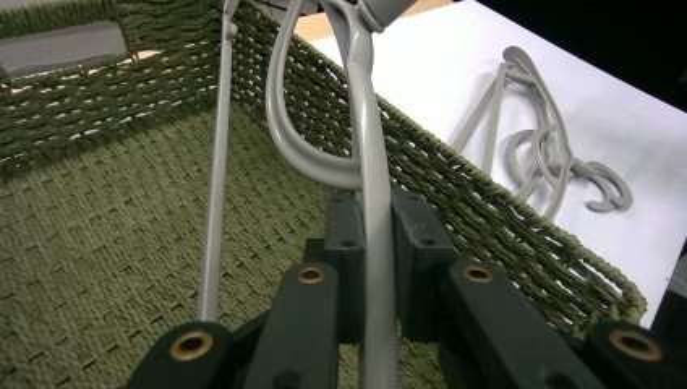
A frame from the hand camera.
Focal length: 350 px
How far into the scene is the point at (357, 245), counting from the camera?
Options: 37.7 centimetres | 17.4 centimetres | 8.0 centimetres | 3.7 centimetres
8.0 centimetres
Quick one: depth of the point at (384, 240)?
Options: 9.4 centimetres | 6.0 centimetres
9.4 centimetres
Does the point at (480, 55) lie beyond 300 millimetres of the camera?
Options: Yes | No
Yes
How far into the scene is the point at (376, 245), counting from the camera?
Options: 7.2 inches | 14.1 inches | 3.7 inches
3.7 inches
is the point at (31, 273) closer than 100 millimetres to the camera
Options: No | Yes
No
